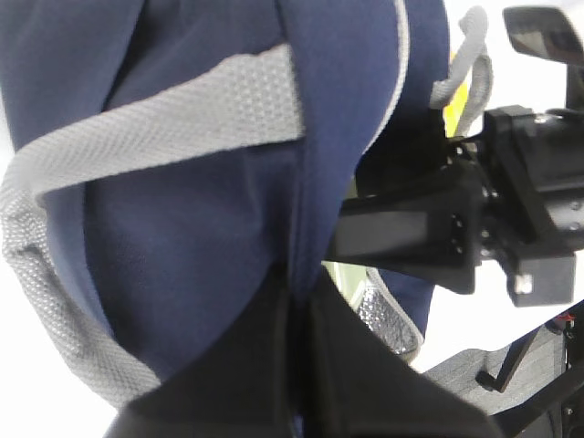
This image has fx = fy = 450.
Camera distance of the surface at column 477, row 379? Answer in centimeters.
=> 177.9 centimeters.
In this picture, how far from the camera is the surface at column 19, row 386? Answer in centimeters.
=> 28.6 centimeters.
Is the surface at column 426, row 422 farther from the camera than the surface at column 559, row 89, or is it the other way around?
=> The surface at column 559, row 89.
Let me know the depth of the surface at column 349, row 326. Answer in centimeters.
=> 8.8 centimeters.
Distance of the surface at column 426, row 422 relative to the surface at column 19, row 386? Answer in centimeters.
=> 31.1 centimeters.
So how far away from us is the surface at column 234, row 347 in this picture? Answer in centimeters.
=> 7.9 centimeters.
